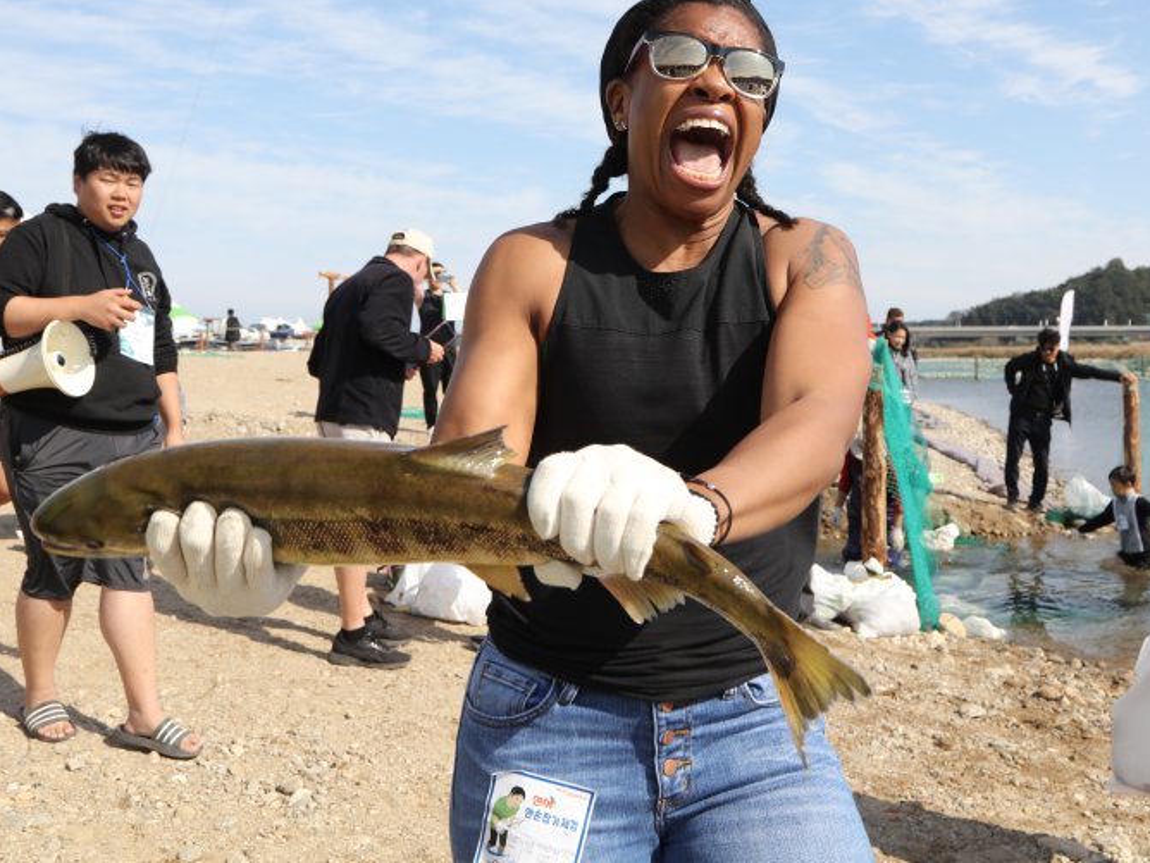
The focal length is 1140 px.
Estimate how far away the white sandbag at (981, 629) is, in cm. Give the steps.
Edges: (961, 624), (1007, 632)
True span ≈ 39.2 cm
Apparent span = √((1007 − 961)² + (632 − 624)²) = 47 px
Distance = focal length × true span / apparent span = 1140 × 39.2 / 47 = 950.8 cm
